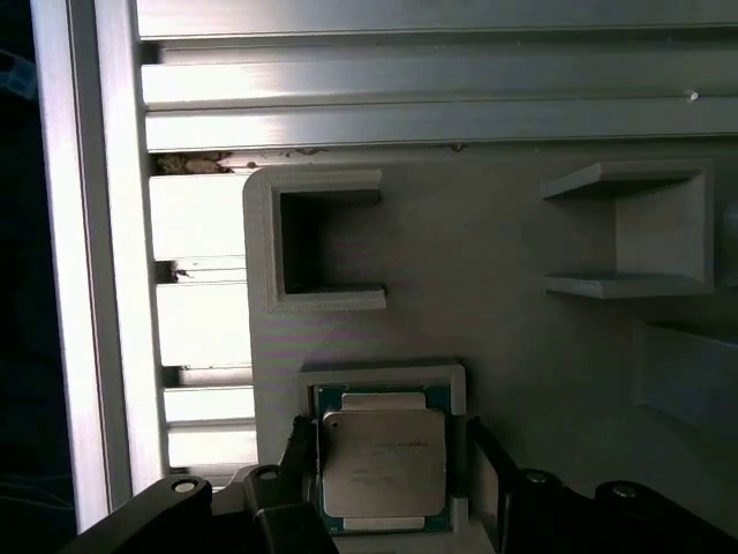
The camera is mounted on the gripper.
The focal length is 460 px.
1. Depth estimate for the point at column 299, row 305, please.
Approximately 12.7 cm.
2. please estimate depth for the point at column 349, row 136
Approximately 16.8 cm.
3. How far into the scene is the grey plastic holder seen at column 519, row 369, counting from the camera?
Approximately 16.8 cm.
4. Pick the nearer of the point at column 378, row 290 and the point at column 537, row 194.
The point at column 378, row 290.
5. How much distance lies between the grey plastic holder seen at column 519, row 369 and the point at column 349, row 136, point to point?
Approximately 10.6 cm.
